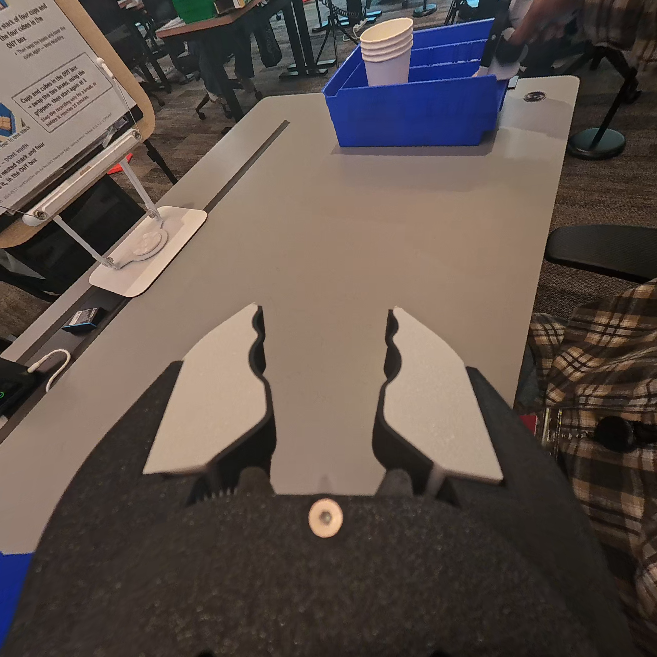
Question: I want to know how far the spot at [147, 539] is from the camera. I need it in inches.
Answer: 1.8in

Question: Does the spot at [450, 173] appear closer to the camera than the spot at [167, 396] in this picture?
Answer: no

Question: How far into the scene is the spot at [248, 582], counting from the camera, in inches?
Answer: 1.6in

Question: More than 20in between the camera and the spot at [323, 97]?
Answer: yes

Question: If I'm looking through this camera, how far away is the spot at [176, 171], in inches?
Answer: 95.2in

